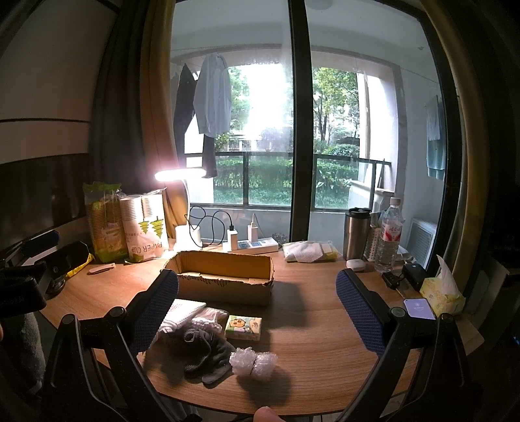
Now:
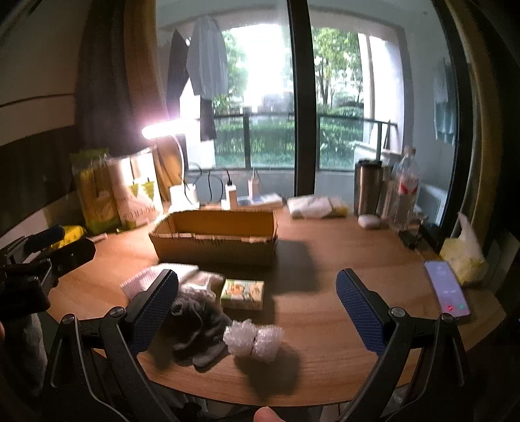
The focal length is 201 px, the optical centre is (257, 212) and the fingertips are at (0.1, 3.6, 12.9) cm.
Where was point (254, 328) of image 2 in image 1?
[253, 354]
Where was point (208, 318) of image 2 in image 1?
[215, 346]
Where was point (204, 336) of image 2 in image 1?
[212, 360]
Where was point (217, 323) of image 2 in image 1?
[223, 350]
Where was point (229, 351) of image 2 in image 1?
[233, 371]
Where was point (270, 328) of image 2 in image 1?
[267, 354]
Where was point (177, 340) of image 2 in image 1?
[189, 362]
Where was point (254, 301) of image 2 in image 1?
[254, 333]
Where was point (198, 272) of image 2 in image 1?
[205, 308]
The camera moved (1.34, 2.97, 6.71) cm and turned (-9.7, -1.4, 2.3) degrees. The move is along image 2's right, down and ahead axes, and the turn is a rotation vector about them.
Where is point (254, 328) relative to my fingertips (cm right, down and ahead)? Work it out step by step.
In image 1: (253, 354)
Lens distortion: too large to triangulate
Depth ≈ 21.8 cm
Right of the camera ≈ -0.4 cm
Down from the camera ≈ 14.4 cm
From the fingertips = (right, down, depth) − fingertips = (-0.4, 14.4, 21.8) − (0.1, 3.6, 12.9) = (-0.5, 10.8, 8.9) cm
Is that point where the fingertips would close? no
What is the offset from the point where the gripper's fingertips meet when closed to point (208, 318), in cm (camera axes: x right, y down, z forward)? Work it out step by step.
In image 1: (215, 346)
Lens distortion: too large to triangulate
Depth ≈ 24.2 cm
Right of the camera ≈ -6.7 cm
Down from the camera ≈ 14.7 cm
From the fingertips = (right, down, depth) − fingertips = (-6.7, 14.7, 24.2) − (0.1, 3.6, 12.9) = (-6.8, 11.1, 11.3) cm
Is that point where the fingertips would close? no
